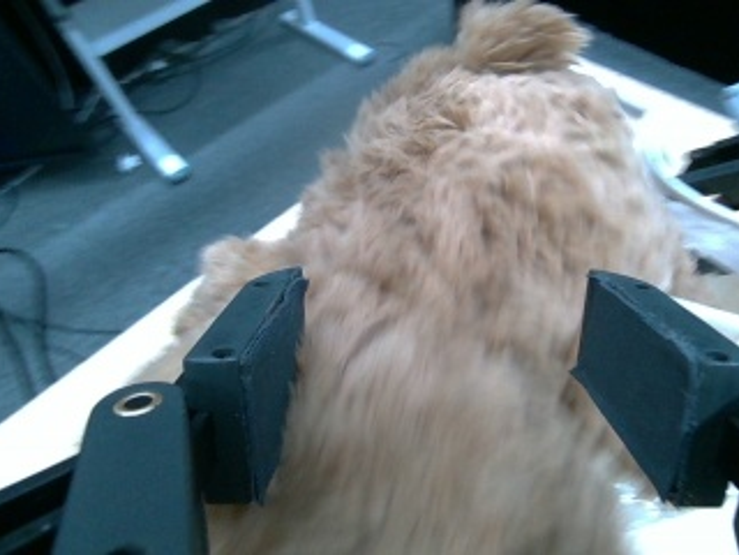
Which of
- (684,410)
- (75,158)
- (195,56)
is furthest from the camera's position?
(195,56)

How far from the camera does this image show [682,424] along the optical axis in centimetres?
7.0

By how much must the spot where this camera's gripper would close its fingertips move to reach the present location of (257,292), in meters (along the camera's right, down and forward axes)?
(-0.036, -0.005, -0.021)

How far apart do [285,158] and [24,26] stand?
78.5 cm

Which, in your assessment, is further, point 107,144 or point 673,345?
point 107,144

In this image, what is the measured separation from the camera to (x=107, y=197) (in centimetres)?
155.7

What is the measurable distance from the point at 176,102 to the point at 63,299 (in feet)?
2.596

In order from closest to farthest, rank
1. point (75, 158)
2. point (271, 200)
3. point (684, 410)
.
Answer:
point (684, 410)
point (271, 200)
point (75, 158)

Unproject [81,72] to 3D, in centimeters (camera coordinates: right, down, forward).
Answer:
(-95.0, -67.8, 170.1)

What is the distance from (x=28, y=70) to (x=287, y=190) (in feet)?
2.274

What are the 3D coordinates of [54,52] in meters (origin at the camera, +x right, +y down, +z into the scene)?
(-0.974, -0.698, 1.594)

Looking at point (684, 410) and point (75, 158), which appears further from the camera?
point (75, 158)

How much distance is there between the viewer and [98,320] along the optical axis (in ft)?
4.267

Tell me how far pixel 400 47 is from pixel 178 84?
0.802 m

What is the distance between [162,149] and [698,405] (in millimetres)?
1705

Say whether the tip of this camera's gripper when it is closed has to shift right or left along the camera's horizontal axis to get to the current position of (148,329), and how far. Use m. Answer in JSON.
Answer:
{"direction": "left", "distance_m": 0.222}

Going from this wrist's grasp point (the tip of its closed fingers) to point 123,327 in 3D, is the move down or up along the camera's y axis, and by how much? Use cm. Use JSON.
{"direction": "down", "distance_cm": 11.6}

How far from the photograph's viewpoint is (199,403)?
0.073m

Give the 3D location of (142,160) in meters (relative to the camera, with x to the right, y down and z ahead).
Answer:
(-0.717, -0.369, 1.621)

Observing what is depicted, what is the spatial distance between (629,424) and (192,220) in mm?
1466

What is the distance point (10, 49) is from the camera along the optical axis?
4.067 ft

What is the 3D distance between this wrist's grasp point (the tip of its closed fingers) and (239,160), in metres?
1.530

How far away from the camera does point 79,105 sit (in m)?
1.726

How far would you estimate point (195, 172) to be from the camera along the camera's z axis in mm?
1549

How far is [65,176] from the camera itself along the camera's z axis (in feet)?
5.408

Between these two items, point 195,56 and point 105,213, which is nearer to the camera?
point 105,213

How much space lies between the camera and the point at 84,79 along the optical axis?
5.638ft
